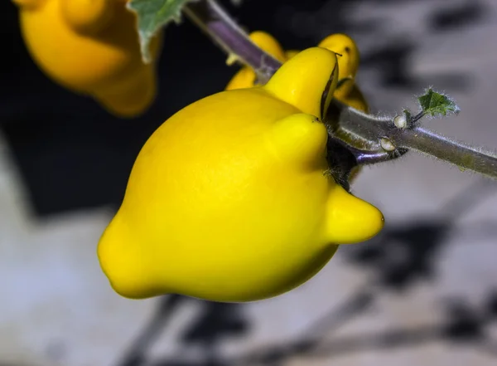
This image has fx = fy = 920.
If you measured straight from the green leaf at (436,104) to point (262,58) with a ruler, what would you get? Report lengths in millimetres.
Roughly 51 mm.
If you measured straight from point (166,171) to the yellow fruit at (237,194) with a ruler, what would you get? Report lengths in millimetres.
Roughly 17 mm.
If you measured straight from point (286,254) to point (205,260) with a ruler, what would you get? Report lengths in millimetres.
Roughly 17 mm.
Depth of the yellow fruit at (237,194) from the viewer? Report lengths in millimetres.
Roughly 187 mm.
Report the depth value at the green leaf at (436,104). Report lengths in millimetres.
Roughly 194 mm.
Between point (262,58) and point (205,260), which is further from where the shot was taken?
Point (262,58).
